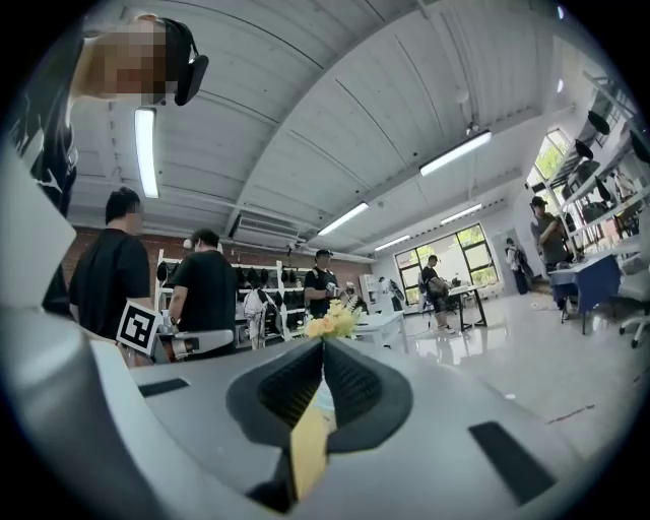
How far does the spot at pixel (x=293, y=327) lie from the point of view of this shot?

2.76 meters

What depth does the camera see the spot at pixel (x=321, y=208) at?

3.06 meters

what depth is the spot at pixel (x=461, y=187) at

2.71 meters

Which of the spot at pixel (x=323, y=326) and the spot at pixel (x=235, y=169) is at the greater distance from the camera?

The spot at pixel (x=235, y=169)

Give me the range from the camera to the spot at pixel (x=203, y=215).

2.43 meters

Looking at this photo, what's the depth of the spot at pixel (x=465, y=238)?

4.07 meters

